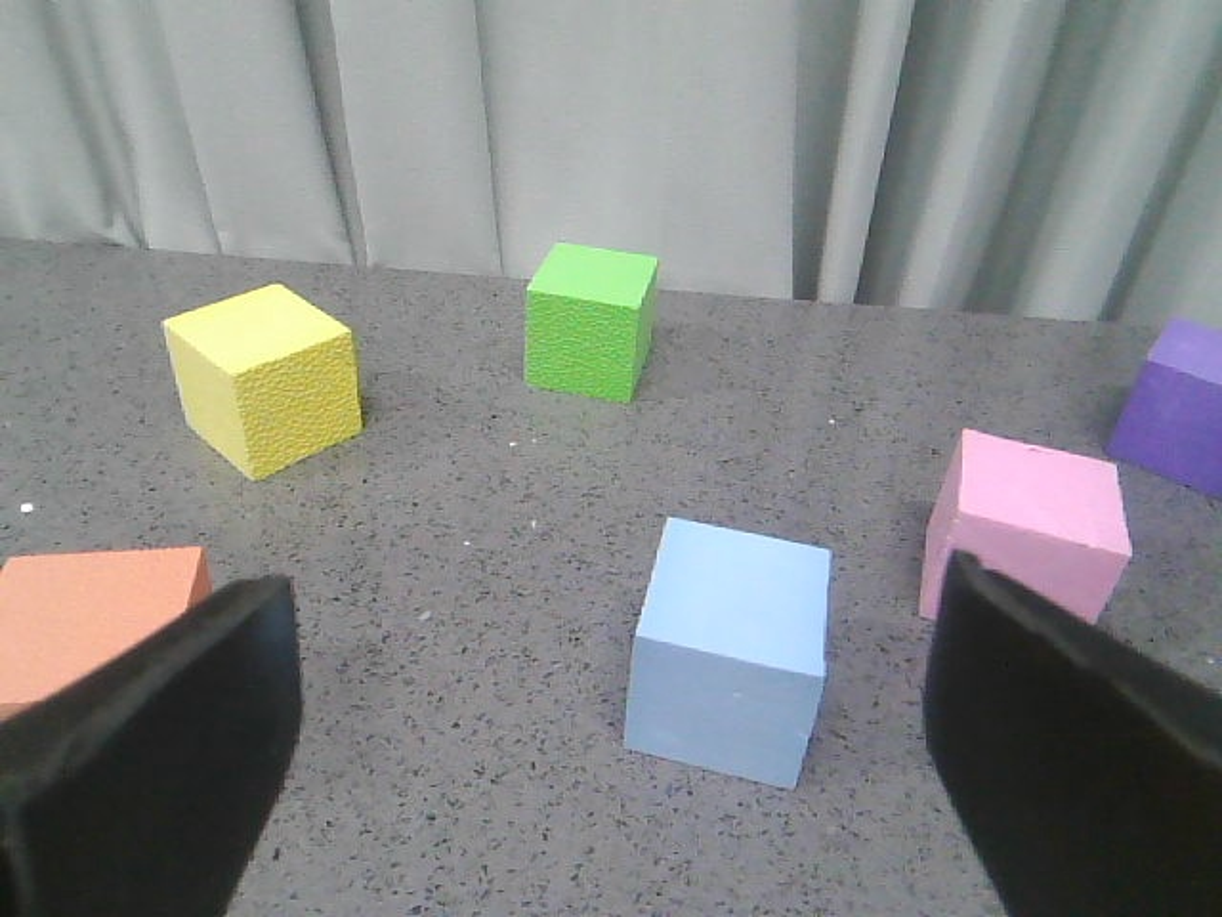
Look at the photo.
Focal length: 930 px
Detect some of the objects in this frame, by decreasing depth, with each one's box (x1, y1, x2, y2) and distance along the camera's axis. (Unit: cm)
green cube: [525, 243, 659, 403], 48.6 cm
purple cube: [1107, 319, 1222, 497], 47.5 cm
yellow cube: [164, 285, 363, 480], 41.9 cm
pink cube: [918, 430, 1132, 623], 36.2 cm
light blue cube: [624, 518, 831, 789], 29.9 cm
orange cube: [0, 546, 212, 718], 28.8 cm

